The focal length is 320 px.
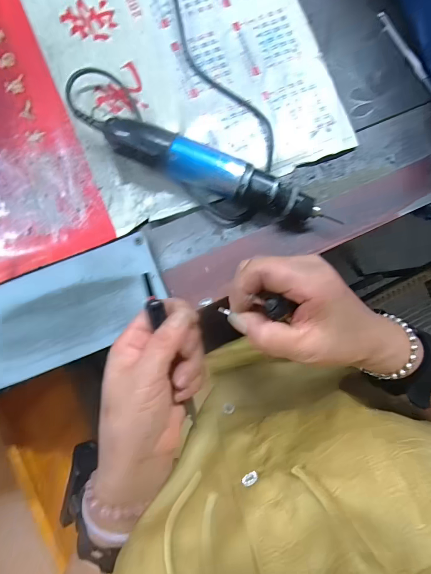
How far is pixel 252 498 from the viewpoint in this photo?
0.210 meters

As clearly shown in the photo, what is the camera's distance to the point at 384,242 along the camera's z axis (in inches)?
44.68

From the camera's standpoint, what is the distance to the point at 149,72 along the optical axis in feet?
1.107

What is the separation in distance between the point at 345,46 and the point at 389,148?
12.4 cm

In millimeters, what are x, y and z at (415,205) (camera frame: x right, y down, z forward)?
(223, -91, 357)

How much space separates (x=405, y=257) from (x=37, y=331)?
1169mm

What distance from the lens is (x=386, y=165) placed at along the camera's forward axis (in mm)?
352

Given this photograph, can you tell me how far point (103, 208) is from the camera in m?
0.326

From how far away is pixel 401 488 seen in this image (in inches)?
6.76

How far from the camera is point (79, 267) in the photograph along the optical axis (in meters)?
0.314

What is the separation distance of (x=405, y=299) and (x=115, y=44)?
0.717m

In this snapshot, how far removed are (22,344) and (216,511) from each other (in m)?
0.228

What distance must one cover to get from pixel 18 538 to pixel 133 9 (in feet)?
3.240

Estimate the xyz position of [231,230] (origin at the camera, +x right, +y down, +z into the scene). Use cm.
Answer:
(1.6, -6.0, 33.6)

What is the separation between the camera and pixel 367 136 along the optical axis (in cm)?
35.5

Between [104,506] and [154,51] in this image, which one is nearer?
[104,506]

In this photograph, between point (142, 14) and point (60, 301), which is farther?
point (142, 14)

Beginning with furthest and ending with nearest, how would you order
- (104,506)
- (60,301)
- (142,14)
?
1. (142,14)
2. (60,301)
3. (104,506)

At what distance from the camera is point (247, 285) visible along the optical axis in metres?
0.211

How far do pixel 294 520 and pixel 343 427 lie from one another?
2.62 inches

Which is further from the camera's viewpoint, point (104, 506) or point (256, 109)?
point (256, 109)

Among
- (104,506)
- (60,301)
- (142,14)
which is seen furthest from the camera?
(142,14)

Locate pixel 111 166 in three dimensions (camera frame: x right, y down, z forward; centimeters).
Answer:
(-10.6, -12.3, 32.8)
